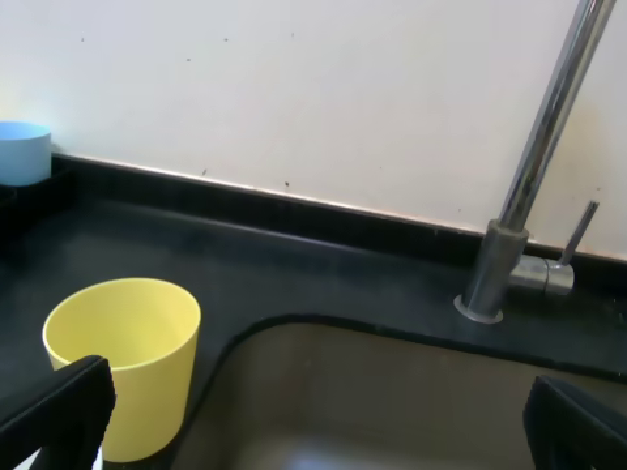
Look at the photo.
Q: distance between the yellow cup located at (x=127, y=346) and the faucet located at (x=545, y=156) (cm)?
roughly 34.9 cm
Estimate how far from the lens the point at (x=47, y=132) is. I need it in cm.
47.1 cm, roughly.
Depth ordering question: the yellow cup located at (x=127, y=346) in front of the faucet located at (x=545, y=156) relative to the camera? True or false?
true
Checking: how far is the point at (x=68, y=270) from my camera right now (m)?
Estimated at 0.391 m.
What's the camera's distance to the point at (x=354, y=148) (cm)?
Depth: 47.7 cm.
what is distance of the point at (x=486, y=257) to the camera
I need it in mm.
Roughly 394 mm from the viewpoint.
